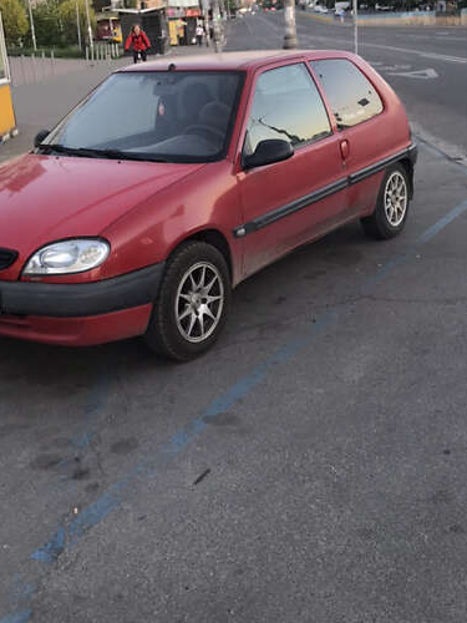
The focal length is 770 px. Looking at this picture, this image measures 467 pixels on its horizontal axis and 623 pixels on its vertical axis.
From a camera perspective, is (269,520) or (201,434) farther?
(201,434)

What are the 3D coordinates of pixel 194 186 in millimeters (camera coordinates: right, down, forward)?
(-207, -671, 4109)

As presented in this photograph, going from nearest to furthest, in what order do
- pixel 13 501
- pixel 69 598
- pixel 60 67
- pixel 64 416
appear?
pixel 69 598, pixel 13 501, pixel 64 416, pixel 60 67

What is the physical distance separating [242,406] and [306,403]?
314 mm

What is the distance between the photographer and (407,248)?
6.08 meters

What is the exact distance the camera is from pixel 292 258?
19.6 ft

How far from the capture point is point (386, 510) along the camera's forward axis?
297cm

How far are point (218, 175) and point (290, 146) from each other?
0.64 metres

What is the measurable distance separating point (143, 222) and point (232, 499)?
144 centimetres

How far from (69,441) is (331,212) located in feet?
8.59

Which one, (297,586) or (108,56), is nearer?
(297,586)

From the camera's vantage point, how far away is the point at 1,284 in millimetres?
3758

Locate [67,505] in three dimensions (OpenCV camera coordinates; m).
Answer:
(-0.65, 0.75, 3.09)

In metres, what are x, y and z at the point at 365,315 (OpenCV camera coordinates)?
(0.82, 0.02, 4.82)

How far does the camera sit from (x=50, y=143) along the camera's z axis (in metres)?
4.99

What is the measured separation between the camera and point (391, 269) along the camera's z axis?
5.62 meters

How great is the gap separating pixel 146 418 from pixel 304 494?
0.95 m

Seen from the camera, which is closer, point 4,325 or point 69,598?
point 69,598

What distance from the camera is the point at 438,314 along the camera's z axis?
4.77 m

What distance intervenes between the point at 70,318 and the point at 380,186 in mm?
3091

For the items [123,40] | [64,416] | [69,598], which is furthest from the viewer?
[123,40]

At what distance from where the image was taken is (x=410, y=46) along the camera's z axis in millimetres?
35998

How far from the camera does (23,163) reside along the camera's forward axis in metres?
4.71
